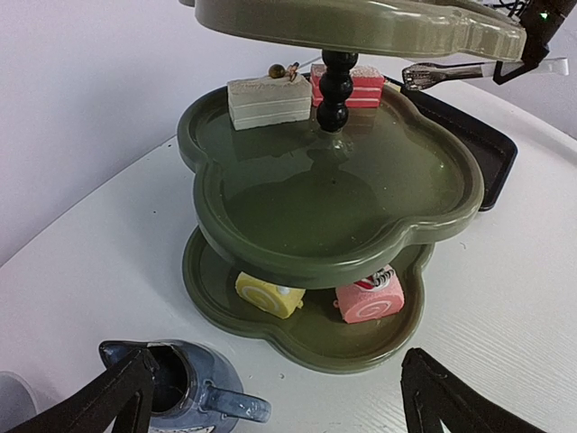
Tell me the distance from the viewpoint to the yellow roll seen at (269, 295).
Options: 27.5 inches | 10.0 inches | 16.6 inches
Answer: 10.0 inches
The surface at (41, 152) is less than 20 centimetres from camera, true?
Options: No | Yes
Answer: No
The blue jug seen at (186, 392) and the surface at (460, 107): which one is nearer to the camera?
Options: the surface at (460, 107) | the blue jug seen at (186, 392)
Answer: the blue jug seen at (186, 392)
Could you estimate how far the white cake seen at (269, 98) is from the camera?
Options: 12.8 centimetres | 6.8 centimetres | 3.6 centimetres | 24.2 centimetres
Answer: 24.2 centimetres
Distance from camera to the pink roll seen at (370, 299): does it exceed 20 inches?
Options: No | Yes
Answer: No
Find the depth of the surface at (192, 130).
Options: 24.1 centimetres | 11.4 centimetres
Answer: 24.1 centimetres
